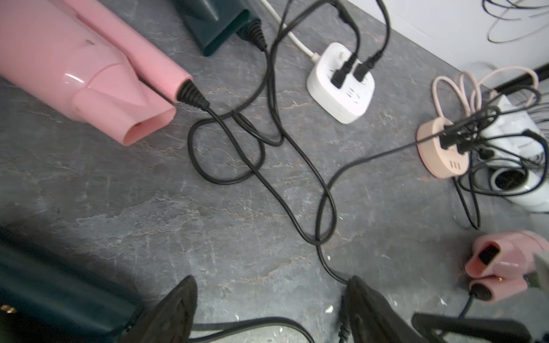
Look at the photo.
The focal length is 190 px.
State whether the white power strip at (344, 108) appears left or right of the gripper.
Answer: right
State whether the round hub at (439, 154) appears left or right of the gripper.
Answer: right
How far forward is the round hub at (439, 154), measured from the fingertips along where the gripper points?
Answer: 259 mm
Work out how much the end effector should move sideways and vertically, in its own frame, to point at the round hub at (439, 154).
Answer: 300 mm right, 38 mm down
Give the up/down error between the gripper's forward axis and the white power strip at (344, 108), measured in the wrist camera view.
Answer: 41 mm up
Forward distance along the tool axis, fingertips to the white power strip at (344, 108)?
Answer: 225 mm
